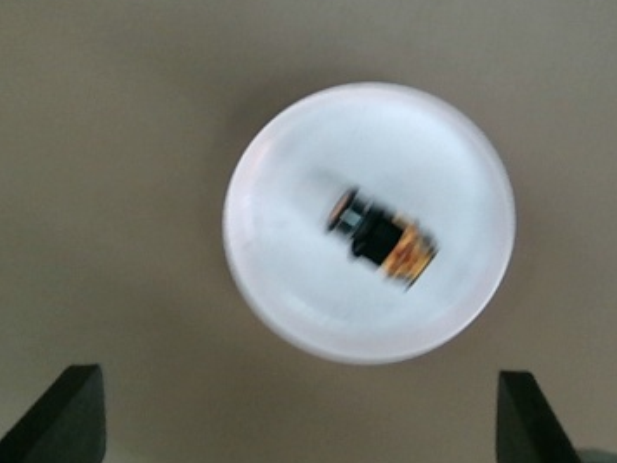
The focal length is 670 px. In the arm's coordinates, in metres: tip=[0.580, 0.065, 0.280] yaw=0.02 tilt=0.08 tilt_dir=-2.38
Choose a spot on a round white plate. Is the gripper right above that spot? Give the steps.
Round white plate: at (390, 141)
Going straight down, the gripper lands at: (354, 163)
Offset right in the picture ≈ 0.023 m
Offset up in the picture ≈ 0.015 m
Picture right, in the arm's axes = (cos(yaw), sin(yaw)) = (cos(0.02), sin(0.02)) = (1.000, 0.020)
Picture up, in the arm's axes = (-sin(yaw), cos(yaw)) = (-0.020, 1.000)
Move = offset right × picture right + offset up × picture up = 0.023 × (1.000, 0.020) + 0.015 × (-0.020, 1.000) = (0.023, 0.015) m
Target = tip + move = (0.580, 0.065) + (0.023, 0.015) = (0.603, 0.080) m
Distance to move = √(0.023² + 0.015²) = 0.027 m
Lined up (within 0.02 m)? 0.027 ≥ 0.02, so no
